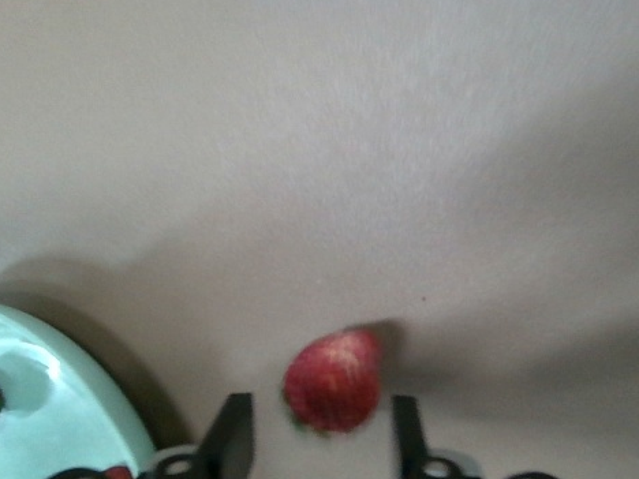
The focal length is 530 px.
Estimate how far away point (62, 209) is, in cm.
22.9
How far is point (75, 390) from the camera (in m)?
0.231
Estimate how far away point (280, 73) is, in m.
0.178
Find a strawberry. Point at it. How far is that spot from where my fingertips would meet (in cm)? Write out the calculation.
Where the fingertips would meet: pixel (323, 425), depth ~ 16.4 cm
Strawberry: pixel (333, 381), depth ~ 13.2 cm
Forward = object depth - fingertip depth = 13.2 - 16.4 = -3.2 cm
Right of the fingertips ~ 0.5 cm
Down from the fingertips ~ -2.3 cm
Total distance = sqrt(forward**2 + right**2 + down**2) = sqrt((-3.2)**2 + 0.5**2 + (-2.3)**2) = 4.0 cm
